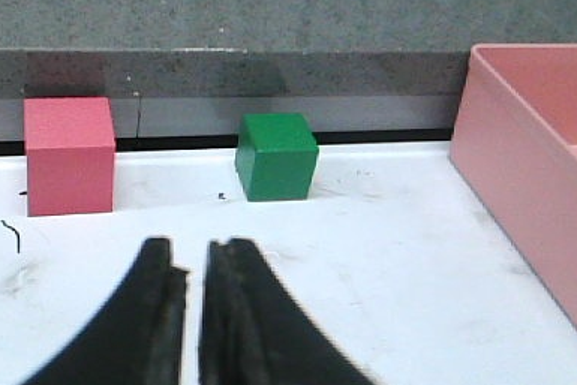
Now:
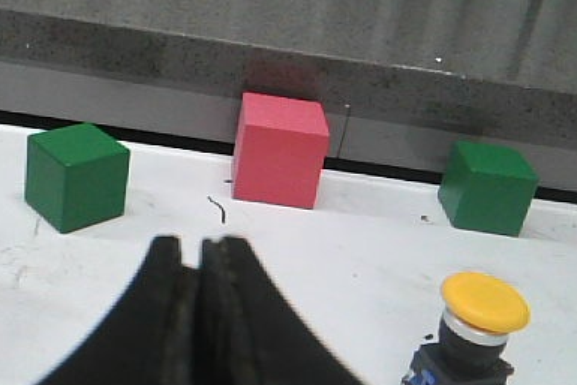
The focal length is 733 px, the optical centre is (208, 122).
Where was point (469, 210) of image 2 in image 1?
[260, 184]
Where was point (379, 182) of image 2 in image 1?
[178, 158]
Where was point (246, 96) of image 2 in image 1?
[28, 104]
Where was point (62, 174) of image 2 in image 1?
out of view
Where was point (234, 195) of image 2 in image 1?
[30, 213]
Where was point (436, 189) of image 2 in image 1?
[233, 155]
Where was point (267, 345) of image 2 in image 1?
on the gripper
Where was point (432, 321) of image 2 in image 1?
hidden
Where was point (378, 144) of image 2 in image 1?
[173, 121]
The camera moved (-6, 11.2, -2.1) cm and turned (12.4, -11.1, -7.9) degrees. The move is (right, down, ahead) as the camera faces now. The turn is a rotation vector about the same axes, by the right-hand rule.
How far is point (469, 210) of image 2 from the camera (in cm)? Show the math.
Match in image 1: (260, 184)
Lens distortion: small
Without the rotation = (260, 184) rotated by (-12.4, 11.1, 7.9) degrees = (391, 372)
Parallax in y = 372 − 210 = 162 px
Pixels from centre = 372 − 122 = 250 px
Depth = (focal length × move down − pixels from centre × move ahead) ÷ parallax = (733 × 11.2 − 250 × (-2.1)) ÷ 162 = (8209.6 − (-525)) ÷ 162 = 8734.6 ÷ 162 = 53.9 cm
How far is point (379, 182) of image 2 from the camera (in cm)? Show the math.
Match in image 1: (178, 158)
Lens distortion: small
Without the rotation = (178, 158) rotated by (-12.4, 11.1, 7.9) degrees = (306, 328)
Parallax in y = 328 − 182 = 146 px
Pixels from centre = 328 − 122 = 206 px
Depth = (focal length × move down − pixels from centre × move ahead) ÷ parallax = (733 × 11.2 − 206 × (-2.1)) ÷ 146 = (8209.6 − (-432.6)) ÷ 146 = 8642.2 ÷ 146 = 59.2 cm
